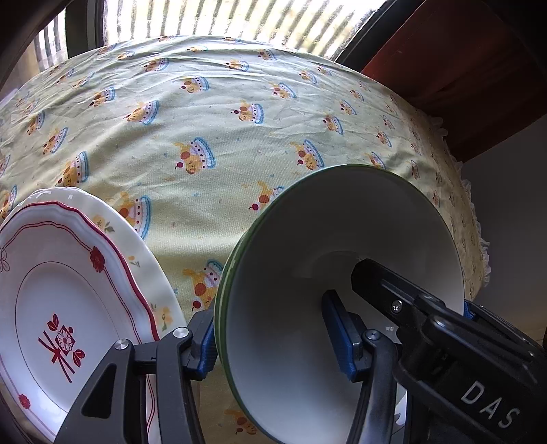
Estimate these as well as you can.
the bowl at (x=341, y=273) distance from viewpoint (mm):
114
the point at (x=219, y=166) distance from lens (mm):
172
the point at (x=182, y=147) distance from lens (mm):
163
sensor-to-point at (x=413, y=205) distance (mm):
90
